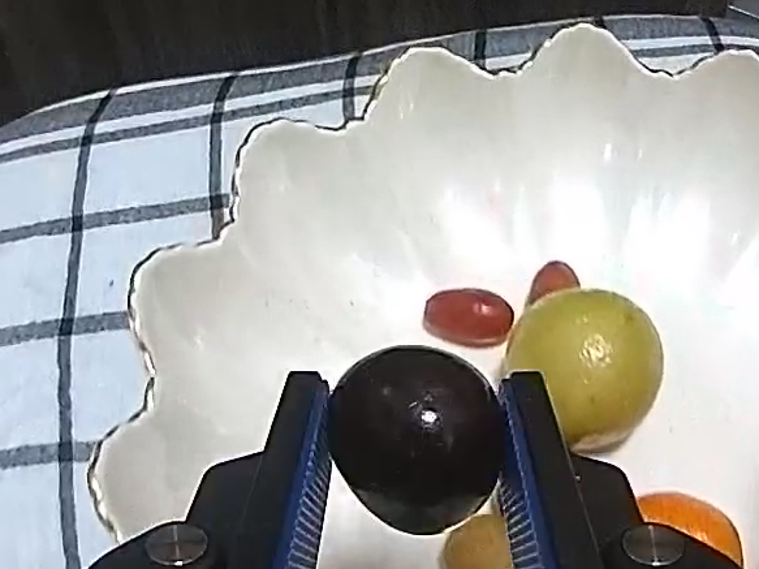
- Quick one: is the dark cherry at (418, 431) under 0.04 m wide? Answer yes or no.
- yes
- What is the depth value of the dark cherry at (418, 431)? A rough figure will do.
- 0.10 m
